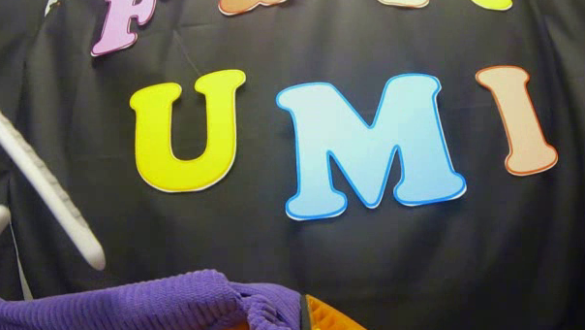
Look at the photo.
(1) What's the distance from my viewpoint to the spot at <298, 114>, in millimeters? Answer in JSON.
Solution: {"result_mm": 628}
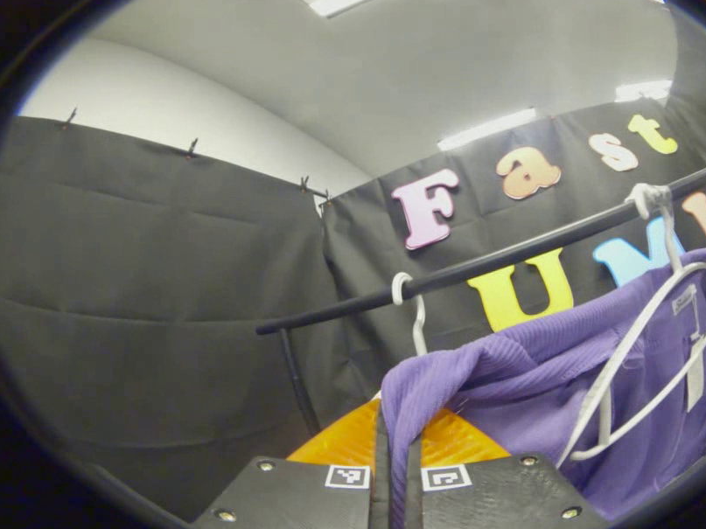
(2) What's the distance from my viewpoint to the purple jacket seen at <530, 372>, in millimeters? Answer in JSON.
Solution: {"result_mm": 124}
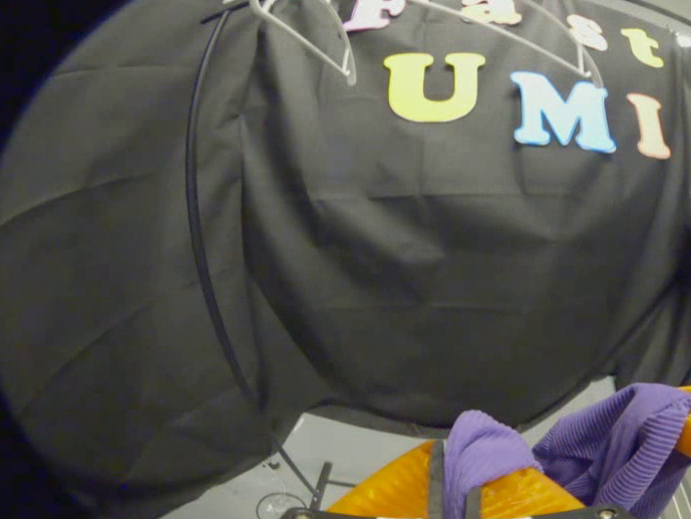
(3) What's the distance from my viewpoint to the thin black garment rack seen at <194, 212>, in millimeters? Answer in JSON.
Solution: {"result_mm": 398}
